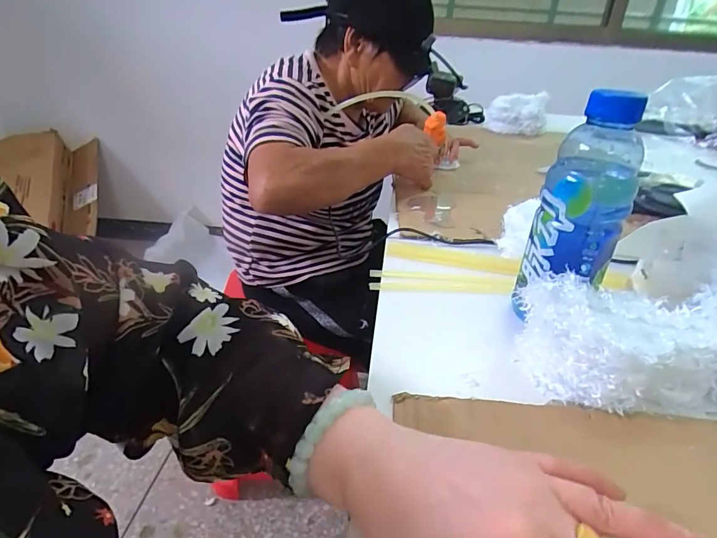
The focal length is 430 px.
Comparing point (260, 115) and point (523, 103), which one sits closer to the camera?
point (260, 115)

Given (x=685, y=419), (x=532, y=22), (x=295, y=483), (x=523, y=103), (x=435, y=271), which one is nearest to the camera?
(x=295, y=483)

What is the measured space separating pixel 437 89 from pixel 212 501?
1.074 m

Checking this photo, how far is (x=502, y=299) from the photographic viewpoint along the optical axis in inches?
18.17

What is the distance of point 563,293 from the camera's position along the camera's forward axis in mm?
355

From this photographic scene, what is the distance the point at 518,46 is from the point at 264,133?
1.930m

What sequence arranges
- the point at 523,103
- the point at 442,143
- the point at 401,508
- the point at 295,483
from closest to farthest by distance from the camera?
the point at 401,508
the point at 295,483
the point at 442,143
the point at 523,103

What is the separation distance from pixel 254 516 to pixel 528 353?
0.955 metres

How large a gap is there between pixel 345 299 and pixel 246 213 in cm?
24.9

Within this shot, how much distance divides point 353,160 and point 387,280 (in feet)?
0.737

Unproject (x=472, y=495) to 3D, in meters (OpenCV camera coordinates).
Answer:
(0.051, 0.101, 0.192)

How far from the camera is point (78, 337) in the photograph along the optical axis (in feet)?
0.663

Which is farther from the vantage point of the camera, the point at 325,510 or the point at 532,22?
the point at 532,22

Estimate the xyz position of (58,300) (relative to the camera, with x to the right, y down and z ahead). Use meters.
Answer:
(-0.137, 0.014, 0.197)

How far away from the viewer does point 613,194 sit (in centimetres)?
34.8

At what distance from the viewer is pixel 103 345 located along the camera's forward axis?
0.716 ft

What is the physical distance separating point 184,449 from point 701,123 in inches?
69.78

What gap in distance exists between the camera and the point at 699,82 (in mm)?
1481

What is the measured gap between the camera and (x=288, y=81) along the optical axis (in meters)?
0.694

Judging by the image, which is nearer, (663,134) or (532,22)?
(663,134)

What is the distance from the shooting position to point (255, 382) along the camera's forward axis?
25.9 cm

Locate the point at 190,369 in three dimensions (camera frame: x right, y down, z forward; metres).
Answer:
(-0.100, 0.060, 0.257)

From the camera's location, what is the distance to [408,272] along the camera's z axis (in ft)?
1.611
